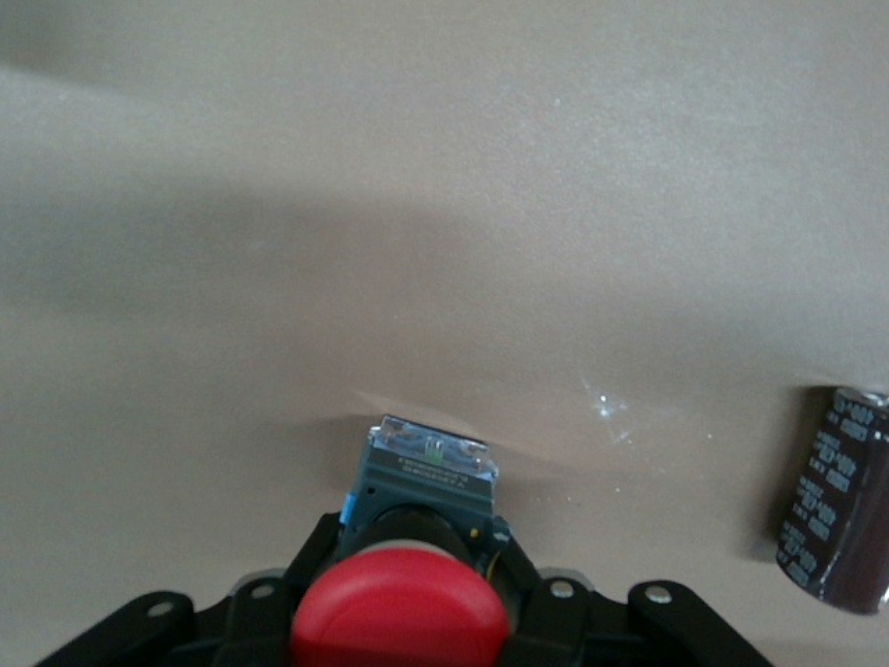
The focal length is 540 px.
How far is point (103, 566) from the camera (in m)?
0.166
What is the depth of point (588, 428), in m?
0.164
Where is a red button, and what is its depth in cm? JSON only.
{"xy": [397, 610], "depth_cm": 9.0}
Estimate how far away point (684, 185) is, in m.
0.148
